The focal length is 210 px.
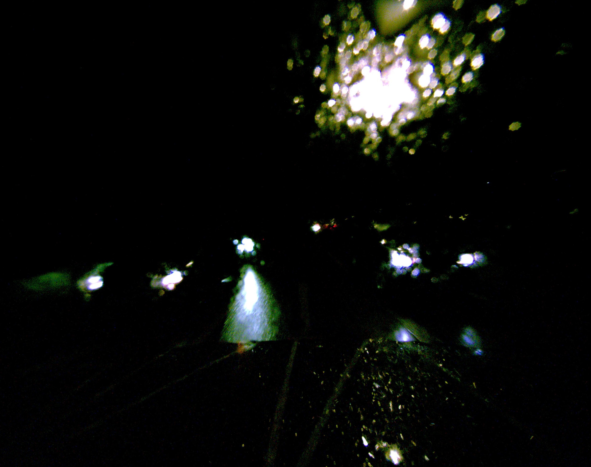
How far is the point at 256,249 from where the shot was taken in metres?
11.7

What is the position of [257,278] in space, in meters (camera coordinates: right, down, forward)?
(-1.39, 1.53, 7.42)

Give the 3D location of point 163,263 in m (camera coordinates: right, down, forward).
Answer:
(-2.66, 0.55, 4.16)

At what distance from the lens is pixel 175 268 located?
12.3ft

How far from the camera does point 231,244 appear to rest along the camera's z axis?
6.67m

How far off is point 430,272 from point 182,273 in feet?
16.3

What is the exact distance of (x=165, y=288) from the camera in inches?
147

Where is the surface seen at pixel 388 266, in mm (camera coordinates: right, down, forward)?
(2080, 703, 4715)

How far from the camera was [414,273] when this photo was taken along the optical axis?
14.6 ft

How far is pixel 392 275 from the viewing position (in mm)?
4656

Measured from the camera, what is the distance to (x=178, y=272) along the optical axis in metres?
3.81

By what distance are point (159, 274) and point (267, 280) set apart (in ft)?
12.2

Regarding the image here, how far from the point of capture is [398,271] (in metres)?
4.61

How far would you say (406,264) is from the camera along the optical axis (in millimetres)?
4518
